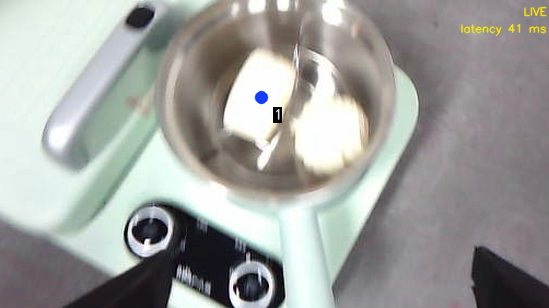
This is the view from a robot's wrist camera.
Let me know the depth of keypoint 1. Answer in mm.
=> Close to 331 mm.
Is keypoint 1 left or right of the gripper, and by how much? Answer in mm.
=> Something like 42 mm to the left.
